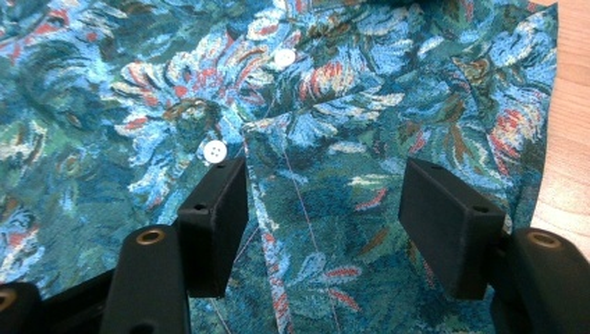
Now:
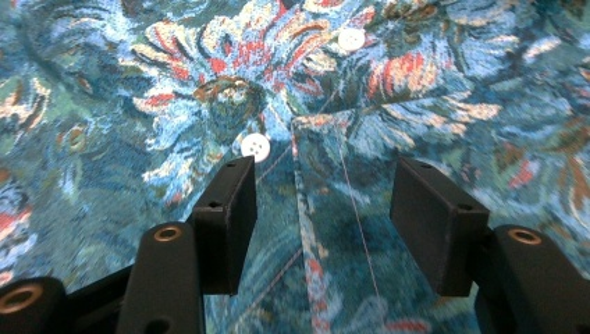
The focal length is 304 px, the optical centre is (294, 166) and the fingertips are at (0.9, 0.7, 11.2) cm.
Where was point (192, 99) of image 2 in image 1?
[162, 120]
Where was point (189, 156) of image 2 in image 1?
[164, 166]
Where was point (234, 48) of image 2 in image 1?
[193, 75]
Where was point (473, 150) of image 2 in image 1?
[382, 130]
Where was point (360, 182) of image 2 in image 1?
[299, 167]
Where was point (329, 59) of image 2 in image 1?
[267, 75]
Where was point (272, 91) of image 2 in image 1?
[225, 105]
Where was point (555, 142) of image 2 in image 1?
[442, 115]
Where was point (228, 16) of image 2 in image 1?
[187, 51]
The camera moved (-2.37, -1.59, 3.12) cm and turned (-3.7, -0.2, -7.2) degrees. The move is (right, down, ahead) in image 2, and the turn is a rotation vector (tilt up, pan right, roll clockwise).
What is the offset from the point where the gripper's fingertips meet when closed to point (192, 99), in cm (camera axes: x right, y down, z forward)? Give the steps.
In image 1: (162, 120)
Lens distortion: small, but the parallax is too slight for a reliable depth
Estimated depth: about 14.8 cm
Right of the camera = (x - centre x) * depth / focal length = (192 - 294) * 14.8 / 304 = -5.0 cm
Down from the camera = (y - centre y) * depth / focal length = (99 - 166) * 14.8 / 304 = -3.3 cm
Offset = (right, down, depth) - fingertips = (-5.0, -3.3, 14.8) - (0.9, 0.7, 11.2) = (-5.9, -4.0, 3.6) cm
Between the fingers? no
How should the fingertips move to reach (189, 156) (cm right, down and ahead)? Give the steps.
In image 1: (164, 166)
Lens distortion: small
With the camera's turn undone = (164, 166) rotated by (3.7, 0.2, 7.2) degrees = (167, 130)
Shift in y = 130 - 156 = -26 px
Pixels from centre = 130 - 166 = -36 px
Depth = (focal length * move down - pixels from centre * move ahead) / shift = (304 * (-1.59) - (-36) * 3.12) / (-26) = (-483.36 - (-112.32)) / (-26) = -371.04 / (-26) = 14.3 cm
Right of the camera = (x - centre x) * depth / focal length = (189 - 294) * 14.3 / 304 = -4.9 cm
Down from the camera = (y - centre y) * depth / focal length = (156 - 166) * 14.3 / 304 = -0.5 cm
Offset = (right, down, depth) - fingertips = (-4.9, -0.5, 14.3) - (0.9, 0.7, 11.2) = (-5.8, -1.2, 3.1) cm
Between the fingers? no
